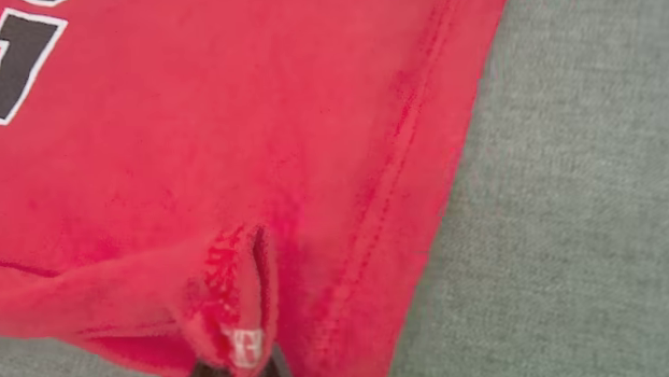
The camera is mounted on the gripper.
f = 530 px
Looking through the camera, the spot at 655,367 is about 12.0 cm away.
The spot at 379,147 lies at roughly 13.6 cm from the camera.
In camera coordinates, the spot at 432,80 has a depth of 14.5 cm.
Comparing how far the spot at 123,105 and the spot at 290,243 are from the camera, the nearer is the spot at 290,243.
The distance separating the spot at 123,105 and the spot at 512,194 is roughly 11.0 cm.
The camera is separated from the spot at 479,113 by 14.7 cm.
Measured from the camera, the spot at 512,194 is 13.8 cm away.
In the real scene, the spot at 379,147 and the spot at 655,367 are separated by 7.6 cm, point to point.
